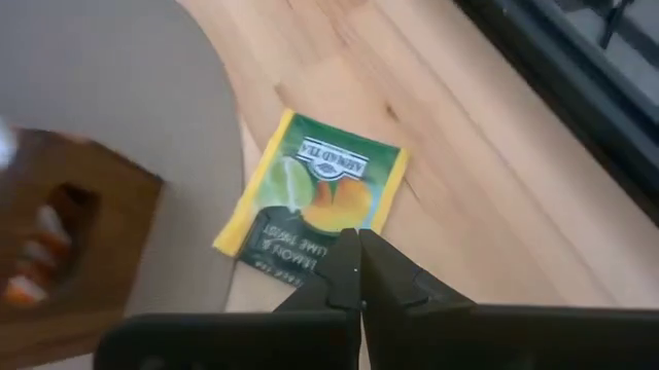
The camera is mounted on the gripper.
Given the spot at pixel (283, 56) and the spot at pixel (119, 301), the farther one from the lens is the spot at pixel (283, 56).
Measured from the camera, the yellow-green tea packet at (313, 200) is 15.3 centimeters away.
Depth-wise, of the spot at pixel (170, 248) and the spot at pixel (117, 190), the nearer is the spot at pixel (117, 190).
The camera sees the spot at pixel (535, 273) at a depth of 13.7 centimeters.
